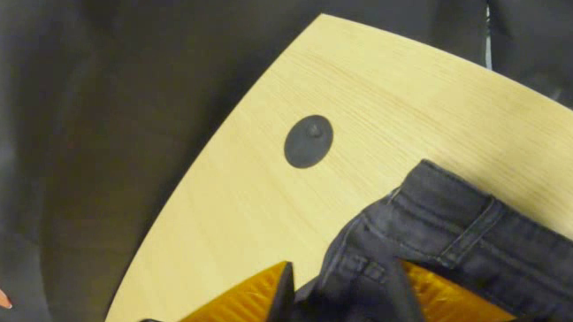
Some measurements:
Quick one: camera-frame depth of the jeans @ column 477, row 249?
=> ~4.9 inches
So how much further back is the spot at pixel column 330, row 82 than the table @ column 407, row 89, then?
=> ~2.3 inches
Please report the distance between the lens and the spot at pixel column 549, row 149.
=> ~5.1 inches
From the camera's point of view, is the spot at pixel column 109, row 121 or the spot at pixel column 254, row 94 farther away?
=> the spot at pixel column 254, row 94
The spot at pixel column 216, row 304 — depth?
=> ~4.0 inches
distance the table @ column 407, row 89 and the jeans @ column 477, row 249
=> ~6.3 inches
